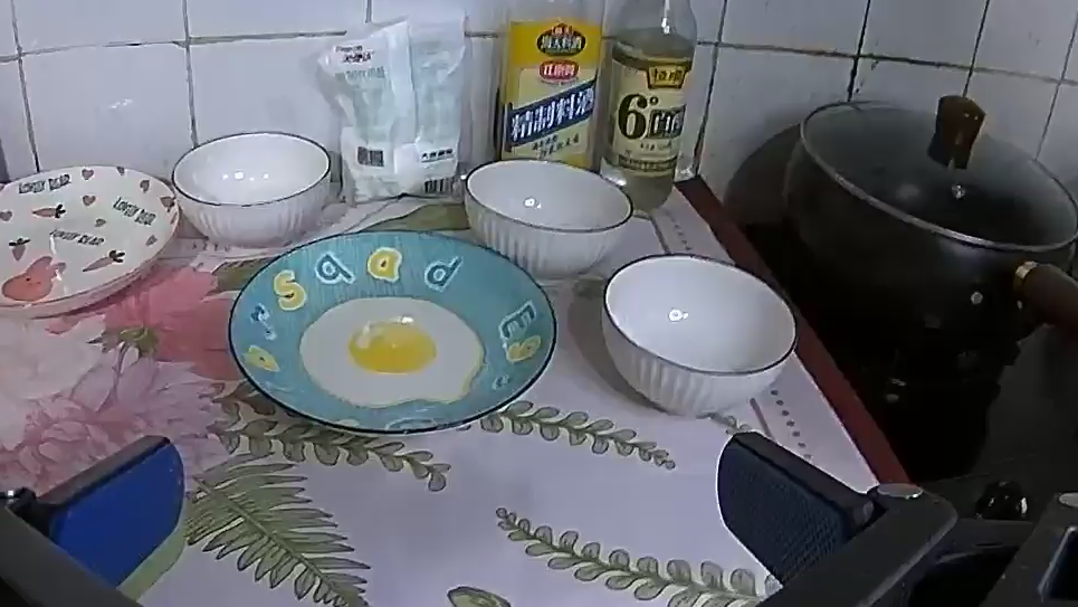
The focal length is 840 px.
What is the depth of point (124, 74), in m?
0.65
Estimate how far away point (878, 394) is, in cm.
59.0
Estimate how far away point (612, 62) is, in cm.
65.7
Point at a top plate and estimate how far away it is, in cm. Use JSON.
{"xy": [363, 330], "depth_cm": 54.2}
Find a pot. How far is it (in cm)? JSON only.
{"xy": [935, 219], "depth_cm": 52.5}
